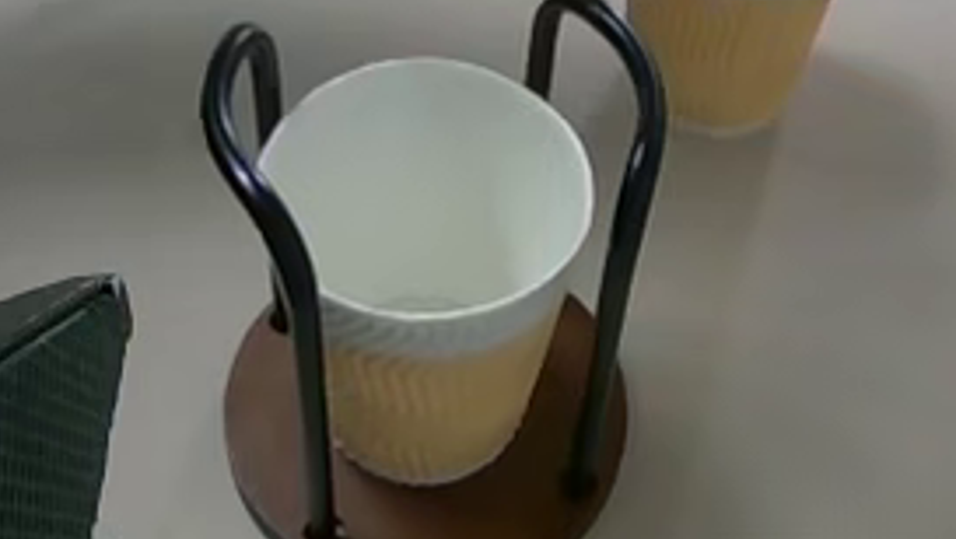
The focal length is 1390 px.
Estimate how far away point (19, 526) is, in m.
0.080
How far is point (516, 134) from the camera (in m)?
0.302
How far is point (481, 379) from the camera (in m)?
0.297
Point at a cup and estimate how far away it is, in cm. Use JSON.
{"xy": [435, 183], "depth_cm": 31.9}
